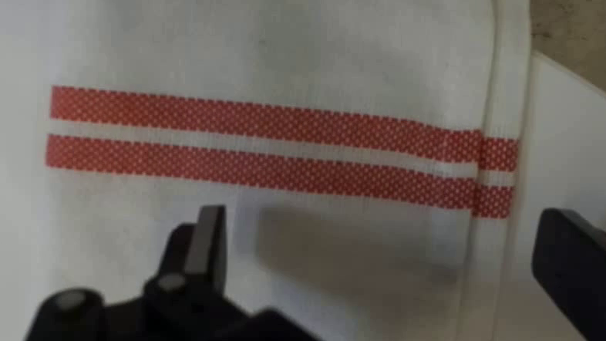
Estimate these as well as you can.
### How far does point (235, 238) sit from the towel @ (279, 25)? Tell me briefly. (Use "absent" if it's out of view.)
6.6 centimeters

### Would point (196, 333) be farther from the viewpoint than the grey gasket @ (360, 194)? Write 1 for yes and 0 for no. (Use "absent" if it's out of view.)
absent

